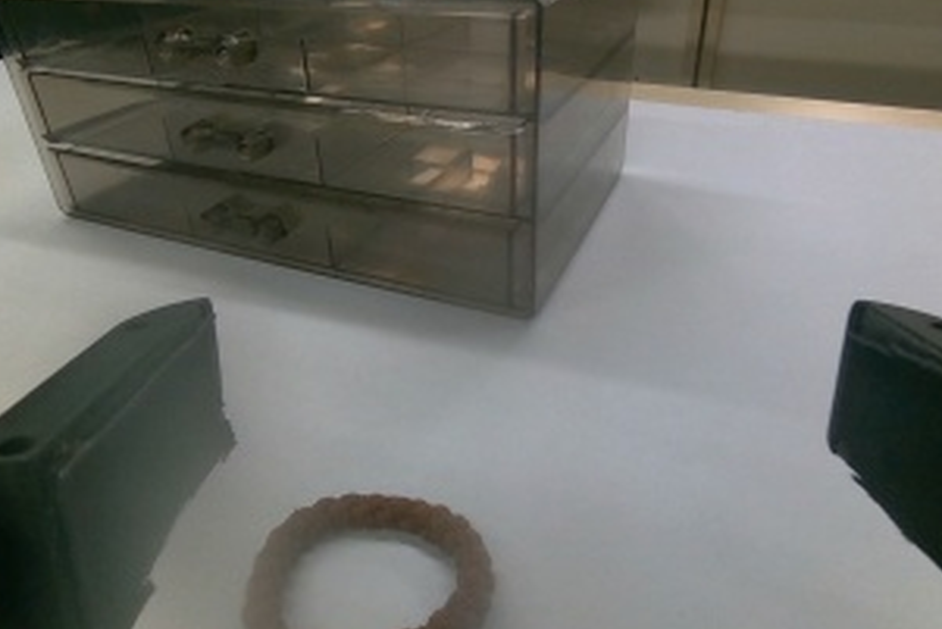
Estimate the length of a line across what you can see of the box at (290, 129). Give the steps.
Actual size ≈ 25.4 cm
Edge pixels: (32, 129), (624, 129)
Size in the image = 624 - 32 = 592 px
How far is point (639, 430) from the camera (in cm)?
18.6
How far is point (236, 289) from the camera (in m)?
0.26
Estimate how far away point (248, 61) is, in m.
0.22
